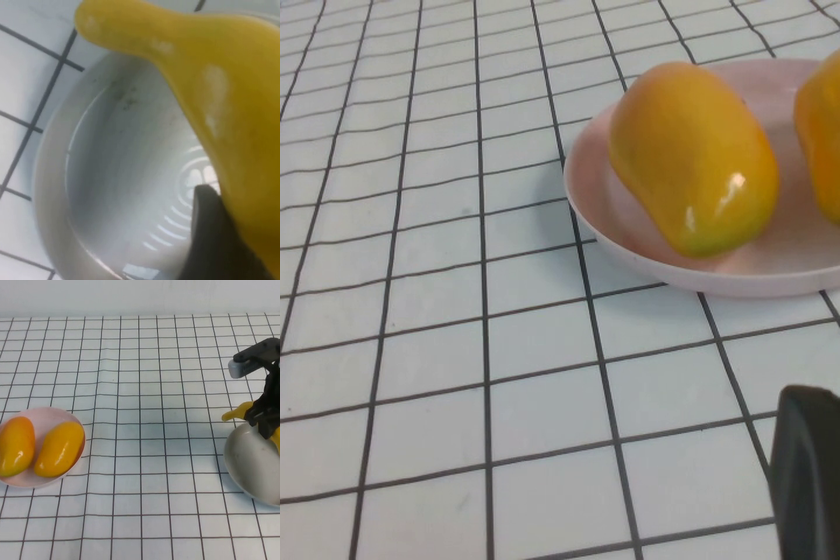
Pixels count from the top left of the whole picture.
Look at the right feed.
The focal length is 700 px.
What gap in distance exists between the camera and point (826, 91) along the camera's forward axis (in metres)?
0.313

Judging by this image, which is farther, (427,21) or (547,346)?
(427,21)

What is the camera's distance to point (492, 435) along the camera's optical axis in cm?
26.8

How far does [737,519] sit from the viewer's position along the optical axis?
22.6 centimetres

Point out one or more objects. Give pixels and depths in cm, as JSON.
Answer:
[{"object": "pink plate", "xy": [740, 274], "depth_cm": 30.5}]

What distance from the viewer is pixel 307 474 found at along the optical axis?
271mm

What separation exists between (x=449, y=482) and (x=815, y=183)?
19.2cm

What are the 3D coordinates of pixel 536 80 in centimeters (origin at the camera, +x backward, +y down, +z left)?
(-48.3, -13.5, 1.6)

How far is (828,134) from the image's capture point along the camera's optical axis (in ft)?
0.986

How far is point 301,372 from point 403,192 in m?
0.135

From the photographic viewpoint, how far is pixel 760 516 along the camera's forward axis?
0.226 meters

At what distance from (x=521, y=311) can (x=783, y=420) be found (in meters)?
0.218

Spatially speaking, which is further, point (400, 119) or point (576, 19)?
point (576, 19)

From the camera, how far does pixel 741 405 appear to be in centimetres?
25.8

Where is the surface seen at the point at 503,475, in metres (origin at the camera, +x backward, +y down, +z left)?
(-0.254, 0.071, 0.020)

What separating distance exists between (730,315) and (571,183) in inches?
4.22

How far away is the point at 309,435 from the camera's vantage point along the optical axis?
0.285m
